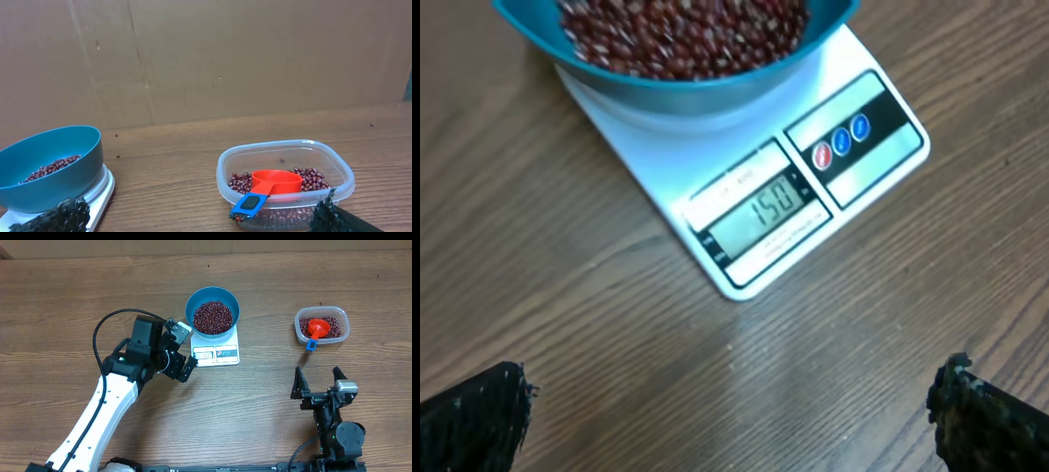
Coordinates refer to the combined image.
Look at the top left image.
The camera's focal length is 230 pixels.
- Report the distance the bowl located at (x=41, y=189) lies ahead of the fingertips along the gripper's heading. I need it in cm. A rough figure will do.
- 15 centimetres.
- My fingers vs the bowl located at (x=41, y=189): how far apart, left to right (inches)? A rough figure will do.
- Left: 8 inches.
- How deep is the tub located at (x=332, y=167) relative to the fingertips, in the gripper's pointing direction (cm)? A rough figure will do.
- 18 centimetres.
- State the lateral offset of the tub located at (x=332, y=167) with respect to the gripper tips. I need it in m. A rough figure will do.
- Right: 0.17 metres.
